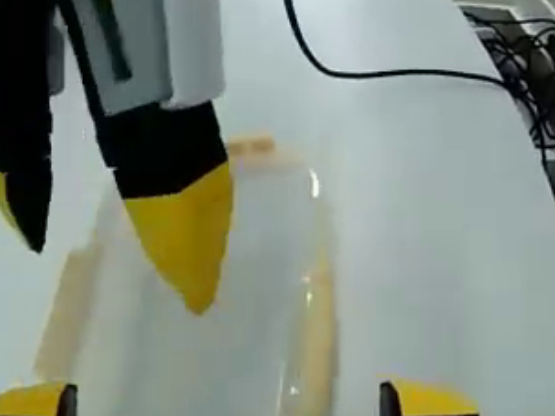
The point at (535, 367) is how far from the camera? Around 16.2 cm.
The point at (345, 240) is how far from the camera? Around 22.9 cm.
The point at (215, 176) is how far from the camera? Around 9.6 cm.
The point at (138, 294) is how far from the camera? Around 23.4 cm.
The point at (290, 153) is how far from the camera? Around 27.6 cm.
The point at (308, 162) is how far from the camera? Around 26.8 cm.
